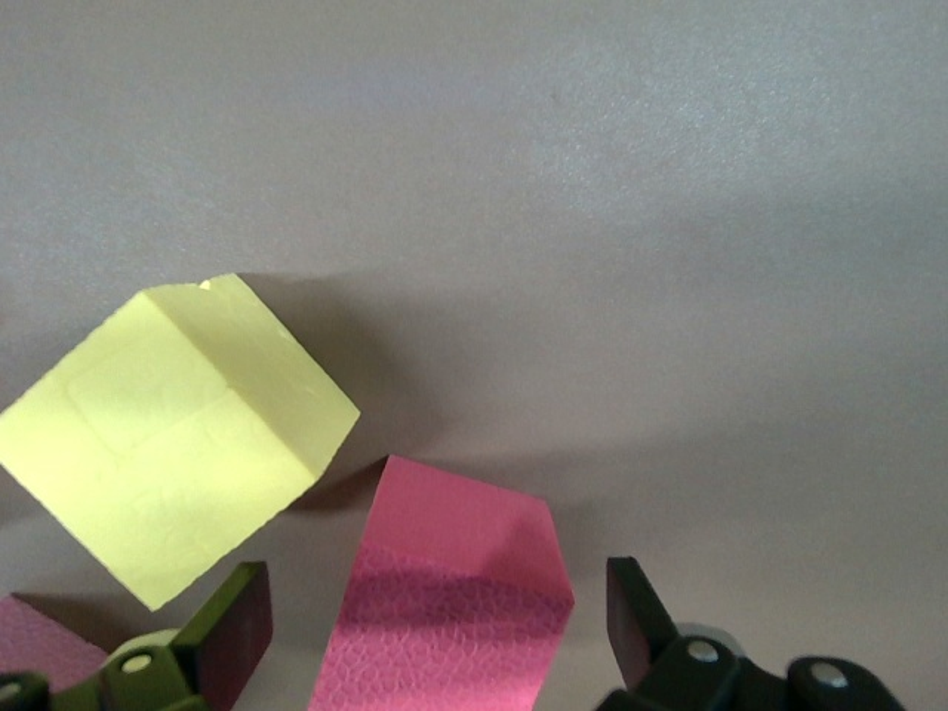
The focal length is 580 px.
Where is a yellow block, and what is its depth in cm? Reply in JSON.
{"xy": [182, 425], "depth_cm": 13.9}
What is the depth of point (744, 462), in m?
0.204
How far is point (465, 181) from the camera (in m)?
0.184
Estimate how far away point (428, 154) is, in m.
0.183
